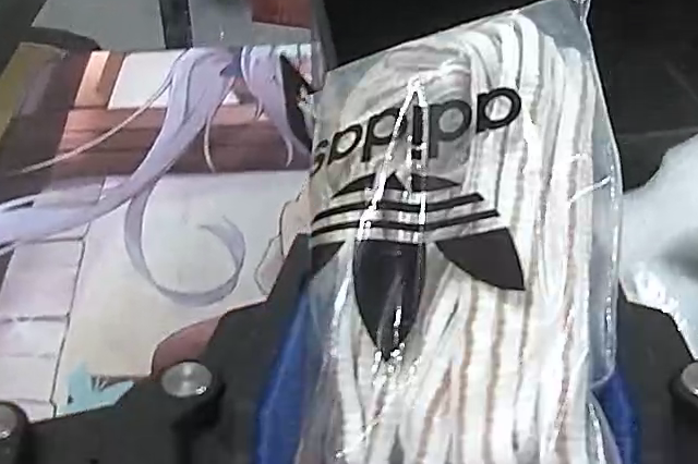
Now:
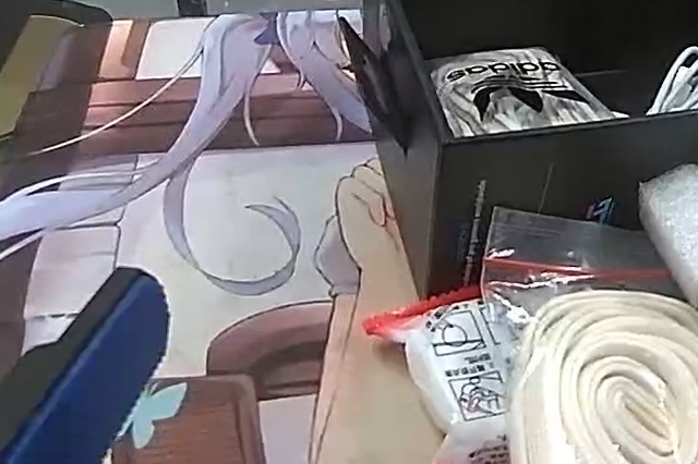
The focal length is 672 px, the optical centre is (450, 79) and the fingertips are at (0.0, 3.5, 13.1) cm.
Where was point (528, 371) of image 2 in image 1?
[415, 366]
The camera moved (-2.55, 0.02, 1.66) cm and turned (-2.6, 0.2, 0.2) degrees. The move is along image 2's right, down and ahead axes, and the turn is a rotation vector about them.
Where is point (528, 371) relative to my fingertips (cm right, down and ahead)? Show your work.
In image 1: (415, 366)
Lens distortion: significant, but it mostly cancels in the depth
With the camera's turn undone = (415, 366) rotated by (2.6, -0.2, -0.2) degrees = (414, 331)
Parallax in x = 414 - 528 = -114 px
Pixels from centre = 414 - 450 = -36 px
Depth = (focal length · move right - pixels from centre · move ahead) / parallax = (672 · (-2.55) - (-36) · 1.66) / (-114) = (-1713.6 - (-59.76)) / (-114) = -1653.84 / (-114) = 14.5 cm
Right of the camera ≈ 1.8 cm
Down from the camera ≈ 6.8 cm
Offset = (right, down, depth) - fingertips = (1.8, 6.8, 14.5) - (0.0, 3.5, 13.1) = (1.8, 3.3, 1.4) cm
Between the fingers? no
